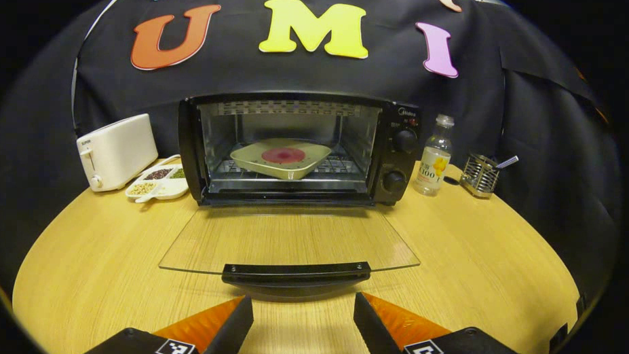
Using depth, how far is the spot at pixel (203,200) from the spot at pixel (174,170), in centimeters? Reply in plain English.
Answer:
19.9 centimeters
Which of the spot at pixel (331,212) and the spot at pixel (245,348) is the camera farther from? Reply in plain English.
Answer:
The spot at pixel (331,212), it's more distant.
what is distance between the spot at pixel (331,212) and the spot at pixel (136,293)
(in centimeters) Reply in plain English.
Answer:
About 30.3 centimeters, straight-line.
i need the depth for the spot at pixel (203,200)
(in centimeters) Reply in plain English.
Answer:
It's 29.3 centimeters away.
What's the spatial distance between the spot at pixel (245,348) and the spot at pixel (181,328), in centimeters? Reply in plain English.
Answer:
roughly 8.9 centimeters
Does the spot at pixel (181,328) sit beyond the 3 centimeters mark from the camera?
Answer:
Yes
